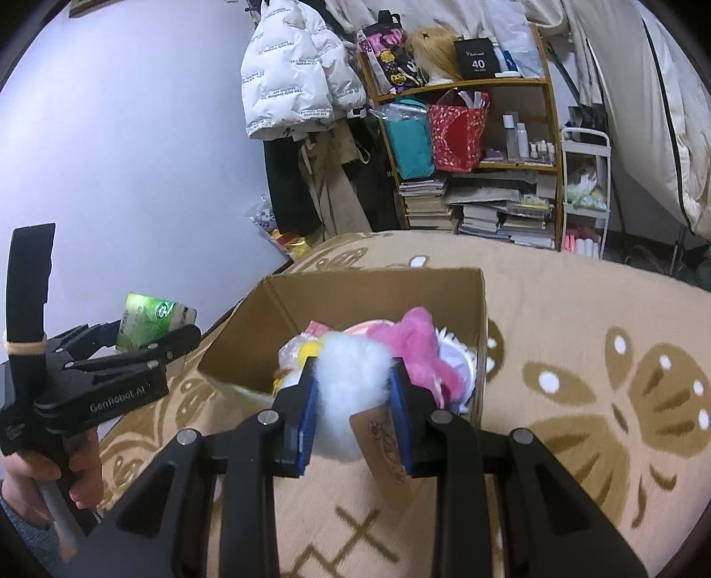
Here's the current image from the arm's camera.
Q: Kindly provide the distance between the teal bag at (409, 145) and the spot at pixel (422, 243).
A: 61.8 centimetres
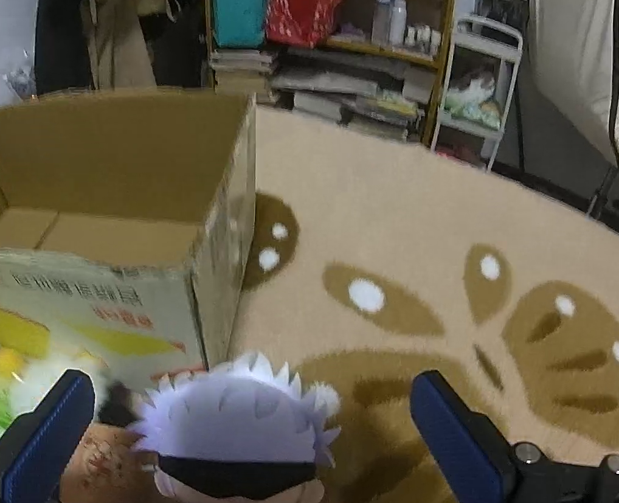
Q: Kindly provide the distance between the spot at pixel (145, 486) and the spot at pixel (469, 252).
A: 29.1 centimetres
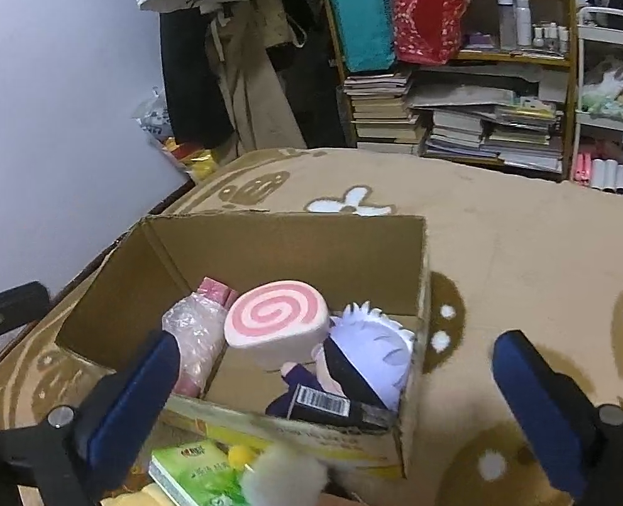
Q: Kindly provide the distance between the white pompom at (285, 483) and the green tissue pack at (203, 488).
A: 5.4 centimetres
